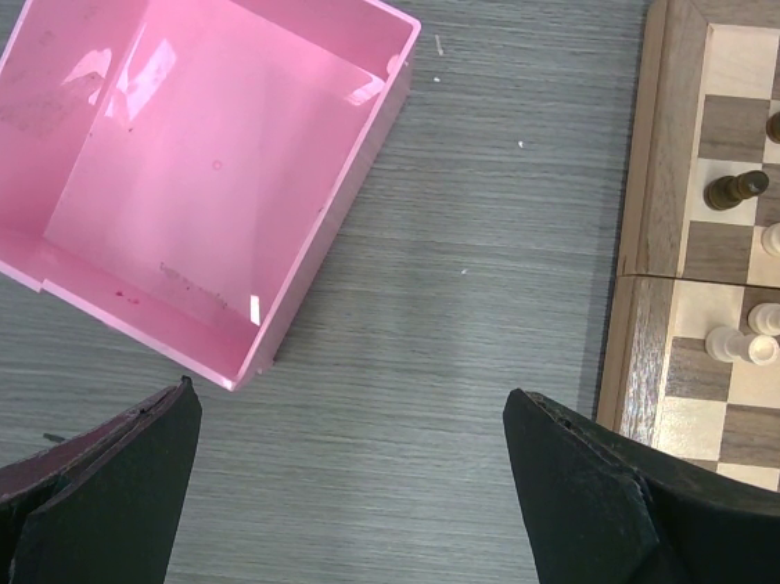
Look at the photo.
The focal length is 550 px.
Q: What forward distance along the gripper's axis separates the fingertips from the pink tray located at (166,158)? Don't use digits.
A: Seven inches.
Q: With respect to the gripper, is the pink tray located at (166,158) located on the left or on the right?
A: Left.
